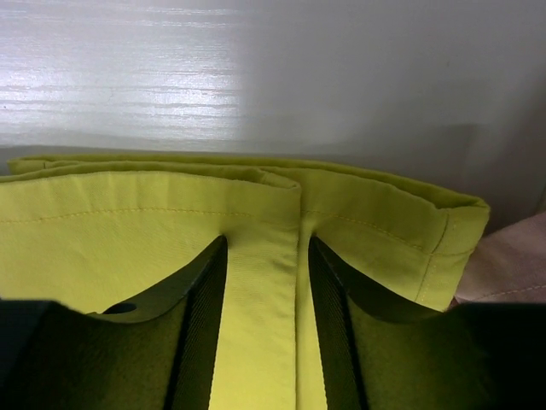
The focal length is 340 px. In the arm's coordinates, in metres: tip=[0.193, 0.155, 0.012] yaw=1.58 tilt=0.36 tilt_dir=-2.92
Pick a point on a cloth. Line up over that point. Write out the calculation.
Cloth: at (95, 228)
Spot straight below the gripper: (266, 247)
Offset right in the picture ≈ -0.076 m
Offset up in the picture ≈ 0.008 m
Picture right, in the arm's axes = (cos(yaw), sin(yaw)) = (cos(1.58), sin(1.58)) = (-0.009, 1.000)
Picture up, in the arm's axes = (-sin(yaw), cos(yaw)) = (-1.000, -0.009)
Move = offset right · picture right + offset up · picture up = -0.076 · (-0.009, 1.000) + 0.008 · (-1.000, -0.009) = (-0.007, -0.076) m
New position = tip + move = (0.193, 0.155) + (-0.007, -0.076) = (0.186, 0.079) m
Distance to move = √((-0.007)² + (-0.076)²) = 0.076 m
Already lined up (within 0.02 m)? 0.076 ≥ 0.02, so no
